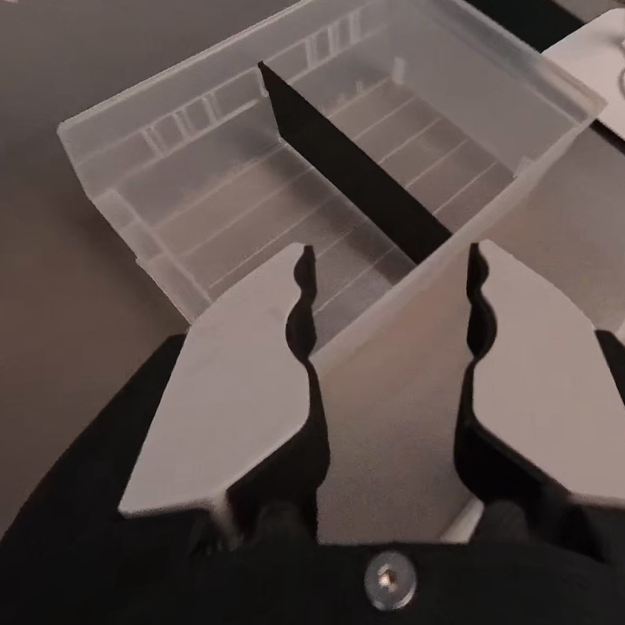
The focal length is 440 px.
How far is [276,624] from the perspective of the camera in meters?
0.052

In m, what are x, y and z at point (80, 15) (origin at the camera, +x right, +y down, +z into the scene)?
(-0.223, -0.304, 0.472)

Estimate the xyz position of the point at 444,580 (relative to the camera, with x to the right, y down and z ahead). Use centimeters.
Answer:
(1.6, 3.0, 5.1)

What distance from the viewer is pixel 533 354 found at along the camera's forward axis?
8.0cm

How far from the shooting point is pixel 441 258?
239mm

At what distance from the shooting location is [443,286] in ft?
1.085

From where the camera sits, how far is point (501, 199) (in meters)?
0.245

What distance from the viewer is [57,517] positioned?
0.071 metres

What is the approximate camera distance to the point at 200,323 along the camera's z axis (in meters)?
0.103

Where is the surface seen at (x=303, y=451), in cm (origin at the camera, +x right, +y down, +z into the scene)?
(0.0, 2.2, 7.5)

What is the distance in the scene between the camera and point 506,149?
34.9 centimetres

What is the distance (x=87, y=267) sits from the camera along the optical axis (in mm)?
371
